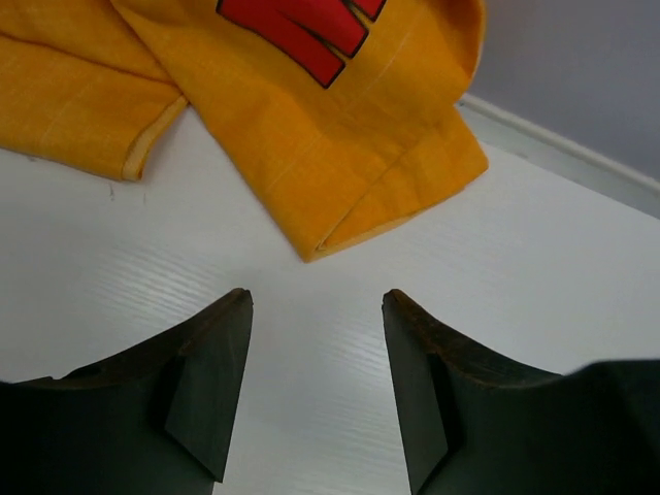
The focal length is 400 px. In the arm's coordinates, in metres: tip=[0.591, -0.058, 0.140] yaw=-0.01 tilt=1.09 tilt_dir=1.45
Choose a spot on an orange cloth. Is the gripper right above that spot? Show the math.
Orange cloth: pixel (337, 123)
Spot straight below the gripper: (286, 311)
Error right in the image ≈ 0.026 m
Error up in the image ≈ 0.114 m
Image right, in the arm's axes = (cos(yaw), sin(yaw)) = (cos(-0.01), sin(-0.01)) = (1.000, -0.010)
Image up, in the arm's axes = (-sin(yaw), cos(yaw)) = (0.010, 1.000)
Move = error right × image right + error up × image up = 0.026 × (1.000, -0.010) + 0.114 × (0.010, 1.000) = (0.027, 0.114) m
Target = tip + move = (0.591, -0.058) + (0.027, 0.114) = (0.618, 0.056) m
Distance to move = √(0.027² + 0.114²) = 0.117 m
Lined up (within 0.02 m)? 0.117 ≥ 0.02, so no
